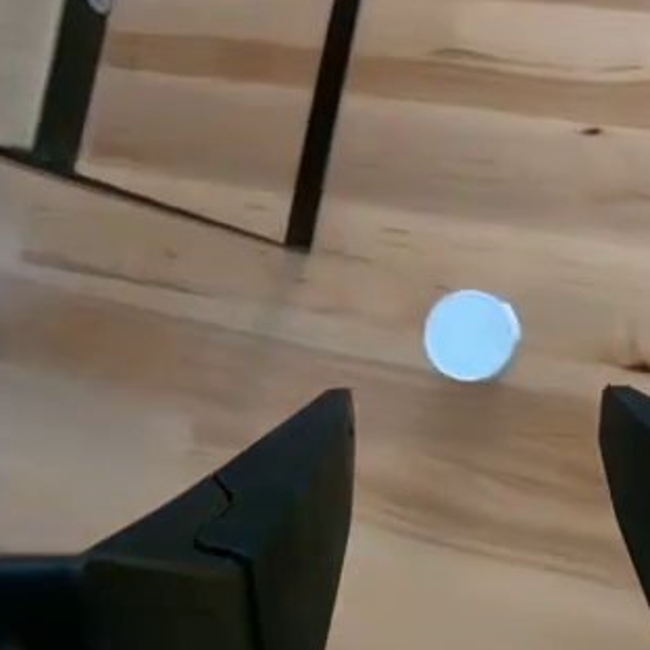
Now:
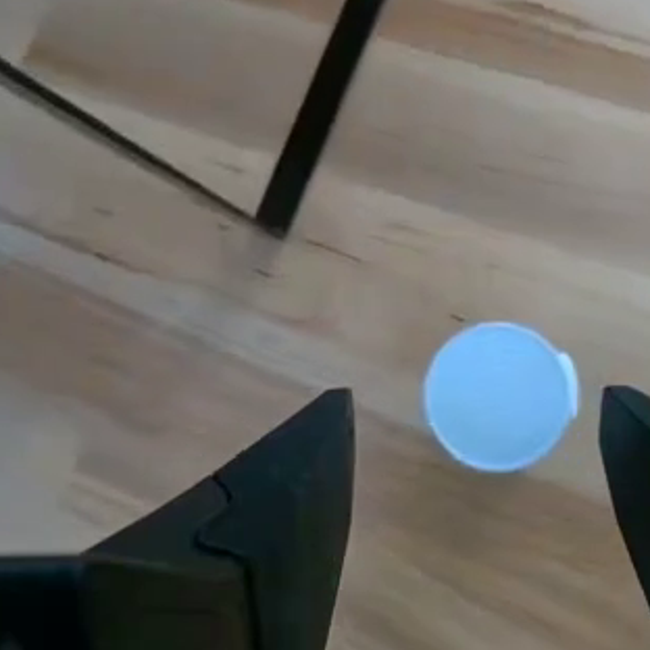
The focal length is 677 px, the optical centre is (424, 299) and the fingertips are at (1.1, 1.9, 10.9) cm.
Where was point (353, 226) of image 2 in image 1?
[356, 235]
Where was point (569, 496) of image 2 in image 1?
[532, 393]
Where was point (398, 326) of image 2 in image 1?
[400, 300]
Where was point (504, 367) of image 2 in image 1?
[470, 317]
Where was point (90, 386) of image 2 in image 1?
[191, 383]
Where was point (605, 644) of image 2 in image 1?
[573, 488]
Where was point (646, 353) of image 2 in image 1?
[574, 290]
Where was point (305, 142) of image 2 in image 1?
[310, 180]
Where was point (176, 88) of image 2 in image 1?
[204, 156]
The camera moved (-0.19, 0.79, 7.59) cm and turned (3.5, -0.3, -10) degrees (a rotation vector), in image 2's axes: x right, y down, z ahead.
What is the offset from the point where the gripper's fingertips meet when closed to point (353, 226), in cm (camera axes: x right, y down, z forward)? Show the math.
Match in image 1: (356, 235)
Lens distortion: small
With the camera's turn undone = (356, 235) rotated by (-3.5, 0.3, 10) degrees = (368, 266)
Parallax in y = 266 − 226 = 40 px
Pixels from centre = 266 − 299 = -33 px
Depth = (focal length × move down − pixels from centre × move ahead) ÷ parallax = (677 × 0.79 − (-33) × 7.59) ÷ 40 = (534.83 − (-250.47)) ÷ 40 = 785.3 ÷ 40 = 19.6 cm
Right of the camera = (x − centre x) × depth ÷ focal length = (353 − 424) × 19.6 ÷ 677 = -2.1 cm
Down from the camera = (y − centre y) × depth ÷ focal length = (226 − 299) × 19.6 ÷ 677 = -2.1 cm
From the fingertips = (right, down, depth) − fingertips = (-2.1, -2.1, 19.6) − (1.1, 1.9, 10.9) = (-3.2, -4.0, 8.7) cm
Between the fingers? no
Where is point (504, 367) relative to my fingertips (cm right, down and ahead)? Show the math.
Match in image 1: (470, 317)
Lens distortion: small
With the camera's turn undone = (470, 317) rotated by (-3.5, 0.3, 10) degrees = (466, 366)
Parallax in x = 466 − 504 = -38 px
Pixels from centre = 466 − 424 = 42 px
Depth = (focal length × move right − pixels from centre × move ahead) ÷ parallax = (677 × (-0.19) − 42 × 7.59) ÷ (-38) = (-128.63 − 318.78) ÷ (-38) = -447.41 ÷ (-38) = 11.8 cm
Right of the camera = (x − centre x) × depth ÷ focal length = (504 − 424) × 11.8 ÷ 677 = 1.4 cm
Down from the camera = (y − centre y) × depth ÷ focal length = (367 − 299) × 11.8 ÷ 677 = 1.2 cm
From the fingertips = (right, down, depth) − fingertips = (1.4, 1.2, 11.8) − (1.1, 1.9, 10.9) = (0.3, -0.7, 0.9) cm
Between the fingers? maybe
